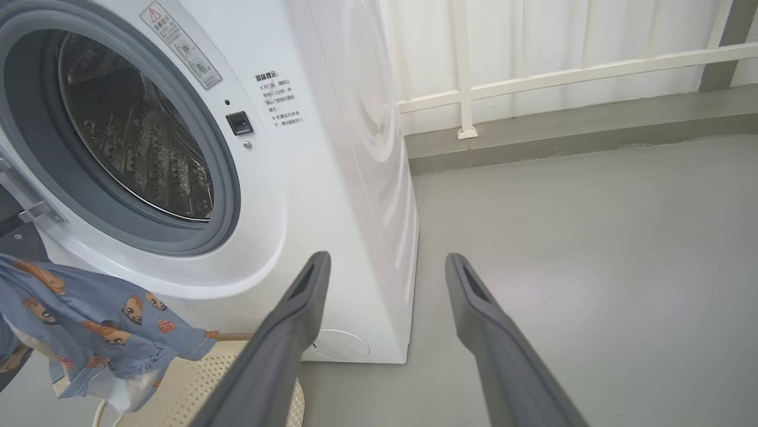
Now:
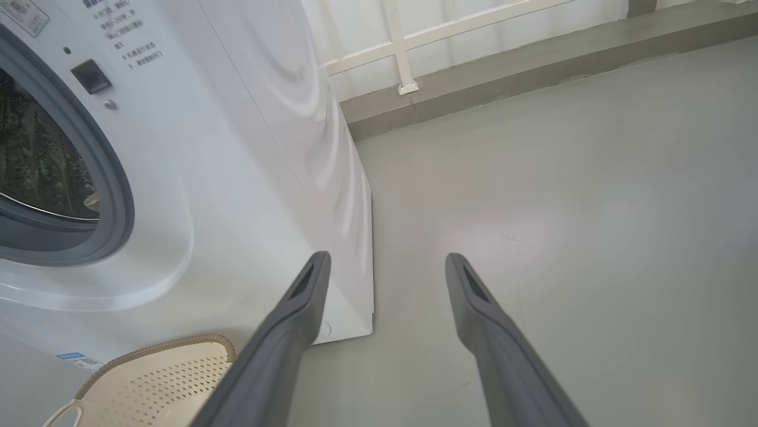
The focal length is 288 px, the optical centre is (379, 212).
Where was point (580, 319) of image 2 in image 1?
[613, 393]
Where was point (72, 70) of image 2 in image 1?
[227, 116]
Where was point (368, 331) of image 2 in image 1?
[403, 360]
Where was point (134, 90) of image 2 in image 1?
[273, 140]
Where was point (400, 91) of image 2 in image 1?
[459, 135]
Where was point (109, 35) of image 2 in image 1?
[267, 101]
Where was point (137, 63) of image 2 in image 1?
[282, 123]
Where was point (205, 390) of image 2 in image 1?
hidden
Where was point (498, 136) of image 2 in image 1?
[551, 193]
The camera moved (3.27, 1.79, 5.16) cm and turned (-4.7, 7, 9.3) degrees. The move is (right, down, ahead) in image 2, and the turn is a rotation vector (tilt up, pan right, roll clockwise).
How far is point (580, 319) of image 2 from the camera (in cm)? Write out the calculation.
Same point in image 1: (613, 393)
Lens distortion: too large to triangulate
Depth by eye ≈ 37.7 cm
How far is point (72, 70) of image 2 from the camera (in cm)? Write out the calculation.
Same point in image 1: (227, 116)
Lens distortion: too large to triangulate
Depth by eye ≈ 20.1 cm
